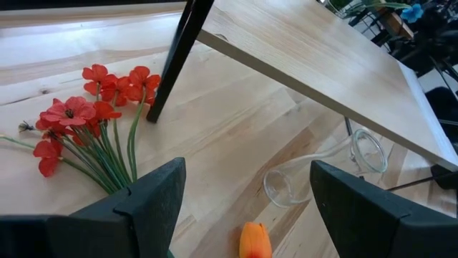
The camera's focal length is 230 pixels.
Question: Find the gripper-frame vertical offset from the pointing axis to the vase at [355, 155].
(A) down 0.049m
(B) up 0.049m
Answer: (A) down 0.049m

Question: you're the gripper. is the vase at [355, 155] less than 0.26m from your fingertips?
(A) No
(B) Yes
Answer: (B) Yes

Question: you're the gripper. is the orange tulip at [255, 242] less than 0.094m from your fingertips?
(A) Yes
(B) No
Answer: (B) No

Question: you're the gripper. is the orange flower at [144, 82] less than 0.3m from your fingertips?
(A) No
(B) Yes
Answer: (B) Yes

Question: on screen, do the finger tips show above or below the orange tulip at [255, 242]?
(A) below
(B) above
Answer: (B) above

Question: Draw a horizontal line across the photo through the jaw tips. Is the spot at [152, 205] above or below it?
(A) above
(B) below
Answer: (B) below

